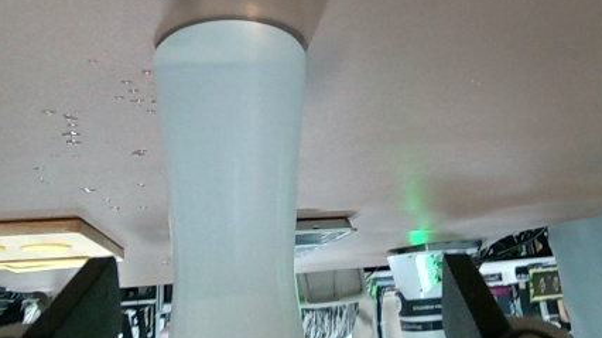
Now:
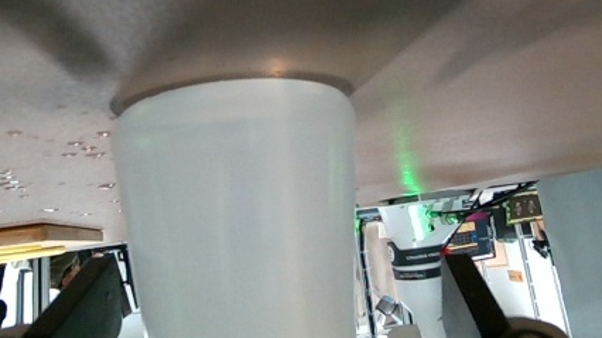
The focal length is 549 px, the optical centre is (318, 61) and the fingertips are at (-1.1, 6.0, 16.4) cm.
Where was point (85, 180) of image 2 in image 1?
[124, 141]
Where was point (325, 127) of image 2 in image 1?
[284, 77]
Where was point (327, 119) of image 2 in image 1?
[285, 68]
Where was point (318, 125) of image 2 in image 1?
[279, 73]
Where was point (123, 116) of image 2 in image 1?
[160, 50]
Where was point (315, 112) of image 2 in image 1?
[278, 60]
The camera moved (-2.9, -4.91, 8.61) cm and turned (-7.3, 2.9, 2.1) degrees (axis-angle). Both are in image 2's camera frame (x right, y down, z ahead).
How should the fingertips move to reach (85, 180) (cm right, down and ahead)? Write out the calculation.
Same point in image 1: (124, 141)
Lens distortion: small
Without the rotation = (124, 141) rotated by (7.3, -2.9, -2.1) degrees = (96, 79)
Disparity in y = 79 - 180 = -101 px
Pixels from centre = 79 - 61 = 18 px
Depth = (focal length · move down - pixels from centre · move ahead) / disparity = (549 · (-4.91) - 18 · 8.61) / (-101) = (-2695.59 - 154.98) / (-101) = -2850.57 / (-101) = 28.2 cm
Right of the camera = (x - centre x) · depth / focal length = (85 - 318) · 28.2 / 549 = -12.0 cm
Down from the camera = (y - centre y) · depth / focal length = (180 - 61) · 28.2 / 549 = 6.1 cm
From the fingertips = (right, down, depth) - fingertips = (-12.0, 6.1, 28.2) - (-1.1, 6.0, 16.4) = (-10.9, 0.1, 11.8) cm
Between the fingers? no
